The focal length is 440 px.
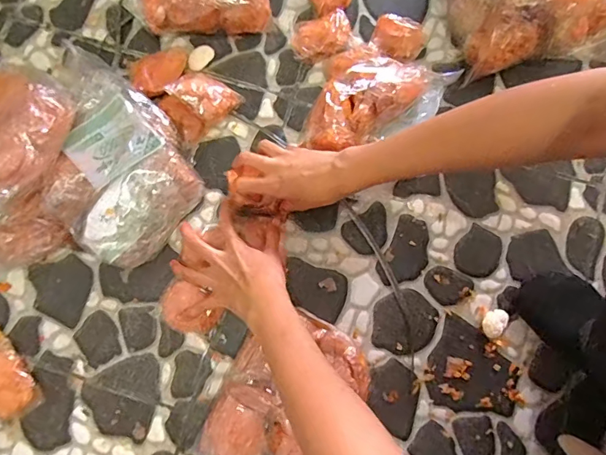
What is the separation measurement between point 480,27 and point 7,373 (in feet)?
2.20

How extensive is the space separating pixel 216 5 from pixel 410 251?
0.38 meters

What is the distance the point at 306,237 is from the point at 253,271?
0.11 metres

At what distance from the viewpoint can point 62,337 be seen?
51.0 cm

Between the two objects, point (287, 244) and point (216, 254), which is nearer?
point (216, 254)

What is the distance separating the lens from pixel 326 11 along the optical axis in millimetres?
559

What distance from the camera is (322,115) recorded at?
500mm

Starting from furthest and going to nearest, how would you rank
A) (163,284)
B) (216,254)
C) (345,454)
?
(163,284)
(216,254)
(345,454)

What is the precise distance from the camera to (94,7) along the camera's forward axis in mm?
572

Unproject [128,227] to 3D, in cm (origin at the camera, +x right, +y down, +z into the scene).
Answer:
(-19.5, 0.0, 48.7)

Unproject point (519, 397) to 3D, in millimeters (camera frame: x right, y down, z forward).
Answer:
(240, 188, 503)

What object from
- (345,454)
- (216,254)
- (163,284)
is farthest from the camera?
(163,284)

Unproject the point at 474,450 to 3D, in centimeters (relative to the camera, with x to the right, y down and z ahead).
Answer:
(18.6, 24.2, 49.5)

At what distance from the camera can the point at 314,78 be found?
1.849 ft

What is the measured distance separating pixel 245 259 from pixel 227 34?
306 millimetres

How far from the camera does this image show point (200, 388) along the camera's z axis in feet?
1.67

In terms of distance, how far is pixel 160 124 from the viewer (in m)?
0.51

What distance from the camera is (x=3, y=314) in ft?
1.67

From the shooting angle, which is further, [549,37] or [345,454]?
[549,37]

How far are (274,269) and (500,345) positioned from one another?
27.7 centimetres

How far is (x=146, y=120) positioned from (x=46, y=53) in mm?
194

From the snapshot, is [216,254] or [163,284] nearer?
[216,254]

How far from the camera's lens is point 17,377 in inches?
19.16
